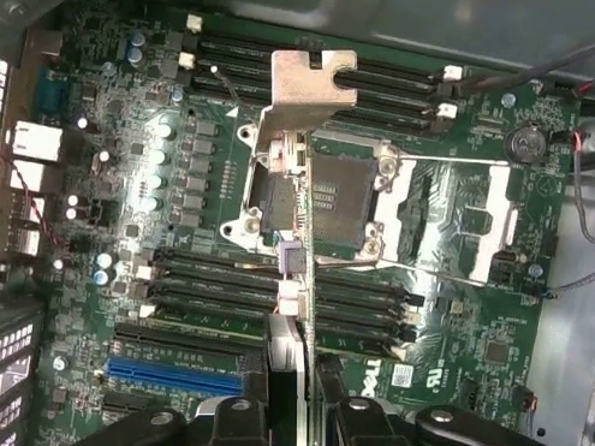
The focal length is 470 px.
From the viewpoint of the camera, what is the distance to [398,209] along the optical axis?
0.267m

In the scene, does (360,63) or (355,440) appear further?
(360,63)

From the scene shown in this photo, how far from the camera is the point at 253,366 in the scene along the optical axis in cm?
13.7

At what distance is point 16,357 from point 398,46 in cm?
26.8

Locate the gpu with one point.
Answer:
(296,279)

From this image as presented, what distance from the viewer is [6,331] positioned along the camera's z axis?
0.737ft

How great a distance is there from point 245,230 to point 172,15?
0.423 ft

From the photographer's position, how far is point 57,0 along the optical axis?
0.210 meters

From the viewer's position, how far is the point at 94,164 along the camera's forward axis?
26.1 cm

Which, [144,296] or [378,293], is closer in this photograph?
[144,296]

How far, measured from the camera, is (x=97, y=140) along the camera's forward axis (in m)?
0.264

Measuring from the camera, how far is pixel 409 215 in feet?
0.907

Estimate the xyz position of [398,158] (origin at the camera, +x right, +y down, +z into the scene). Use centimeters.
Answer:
(5.7, -3.7, 27.1)

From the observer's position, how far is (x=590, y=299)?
0.999ft

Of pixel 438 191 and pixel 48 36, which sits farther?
pixel 438 191

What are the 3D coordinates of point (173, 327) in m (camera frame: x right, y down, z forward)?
(-0.072, 0.060, 0.270)

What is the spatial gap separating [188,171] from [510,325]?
210 millimetres

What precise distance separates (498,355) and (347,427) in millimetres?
219

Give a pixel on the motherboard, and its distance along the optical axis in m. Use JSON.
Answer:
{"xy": [164, 214], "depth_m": 0.267}
